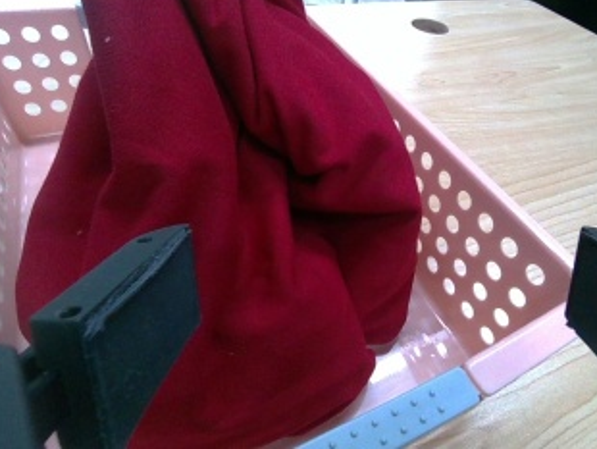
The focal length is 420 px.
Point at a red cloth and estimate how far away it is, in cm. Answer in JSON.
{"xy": [226, 197], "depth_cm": 12.7}
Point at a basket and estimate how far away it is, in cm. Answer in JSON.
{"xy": [478, 276], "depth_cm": 19.1}
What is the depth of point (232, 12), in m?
0.14
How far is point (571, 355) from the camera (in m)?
0.22
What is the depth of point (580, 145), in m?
0.37
